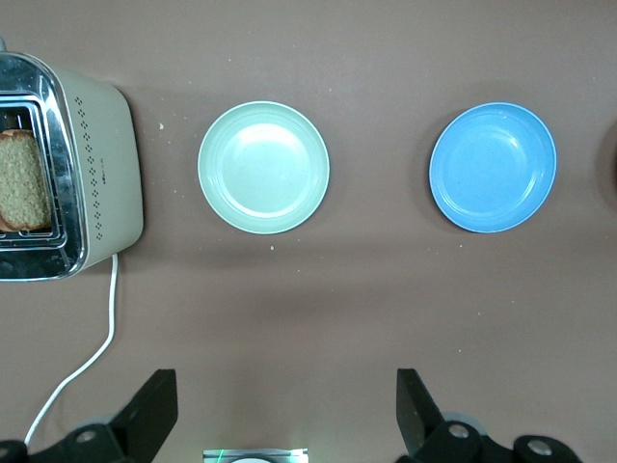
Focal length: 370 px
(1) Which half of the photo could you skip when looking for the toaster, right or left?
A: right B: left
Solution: A: right
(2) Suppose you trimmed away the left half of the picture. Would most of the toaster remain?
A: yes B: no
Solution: B: no
